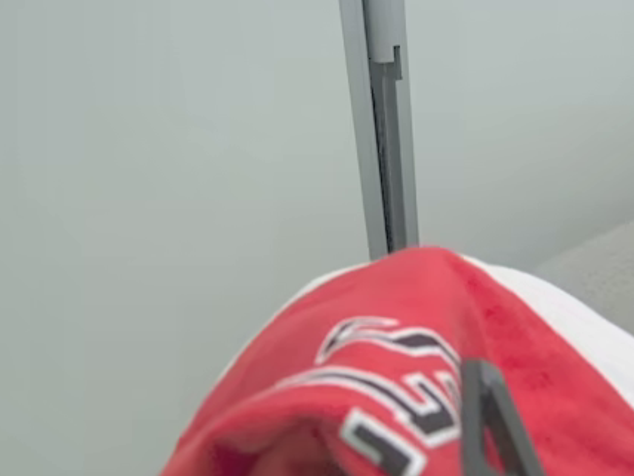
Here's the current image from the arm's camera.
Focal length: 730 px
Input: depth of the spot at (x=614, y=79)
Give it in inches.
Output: 38.3
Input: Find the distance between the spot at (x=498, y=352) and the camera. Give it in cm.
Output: 10.7
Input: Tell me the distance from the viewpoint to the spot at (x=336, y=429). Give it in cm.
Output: 7.5
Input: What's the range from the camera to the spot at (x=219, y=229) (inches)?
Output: 28.3
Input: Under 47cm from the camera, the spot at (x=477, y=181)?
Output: Nope.
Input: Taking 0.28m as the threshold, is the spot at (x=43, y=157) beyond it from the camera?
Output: Yep.
